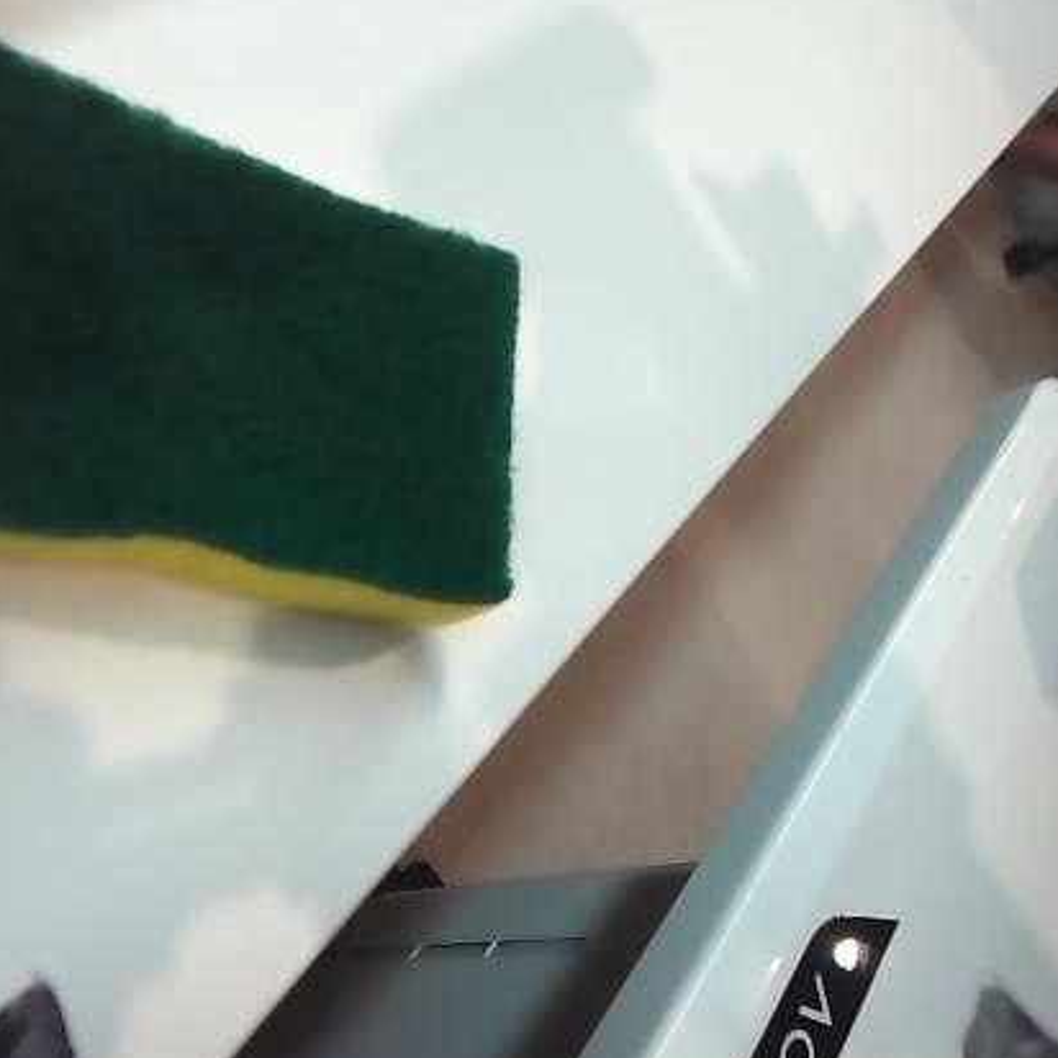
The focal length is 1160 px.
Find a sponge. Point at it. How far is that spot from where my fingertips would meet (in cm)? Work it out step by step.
Where the fingertips would meet: at (514, 1030), depth ≈ 9.5 cm
Sponge: at (129, 342), depth ≈ 16.9 cm
Forward = object depth - fingertip depth = 16.9 - 9.5 = 7.4 cm
Right of the fingertips ≈ -6.3 cm
Down from the fingertips ≈ -7.0 cm
Distance = sqrt(forward^2 + right^2 + down^2) = sqrt(7.4^2 + (-6.3)^2 + (-7.0)^2) = 12.0 cm
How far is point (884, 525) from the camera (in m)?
1.677
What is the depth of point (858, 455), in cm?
166.3
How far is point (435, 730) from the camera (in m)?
0.229
